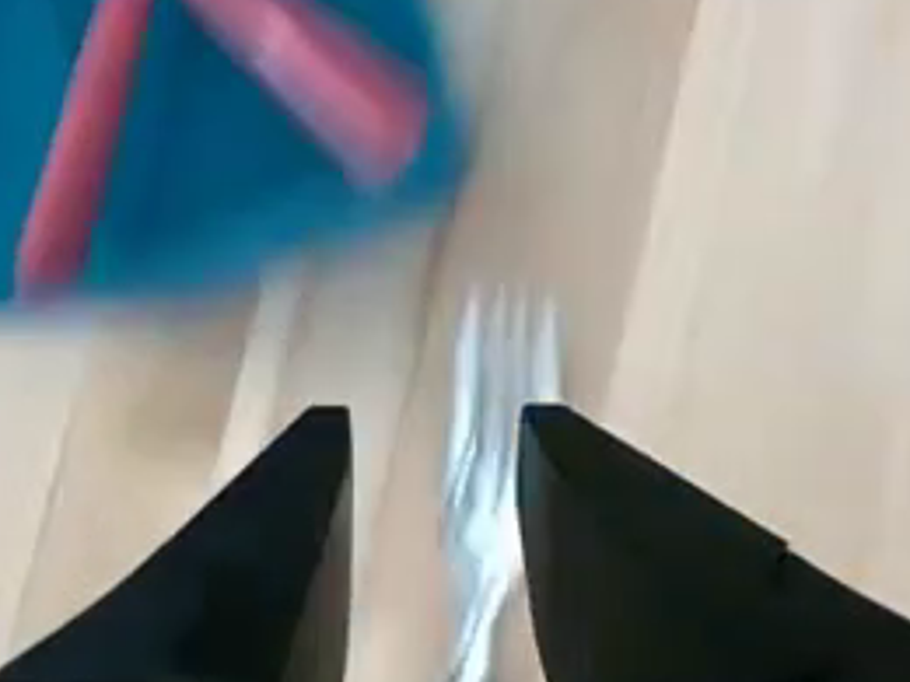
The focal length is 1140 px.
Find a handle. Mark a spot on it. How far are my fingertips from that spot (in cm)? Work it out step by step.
Where the fingertips would meet: at (431, 450), depth: about 11.0 cm
Handle: at (334, 78), depth: about 26.5 cm
Ahead = object depth - fingertip depth = 26.5 - 11.0 = 15.5 cm
Right of the fingertips: about -0.8 cm
Down from the fingertips: about -6.0 cm
Distance = sqrt(ahead^2 + right^2 + down^2) = sqrt(15.5^2 + (-0.8)^2 + (-6.0)^2) = 16.6 cm
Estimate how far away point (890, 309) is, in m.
0.25
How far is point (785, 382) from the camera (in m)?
0.26
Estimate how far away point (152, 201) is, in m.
0.32
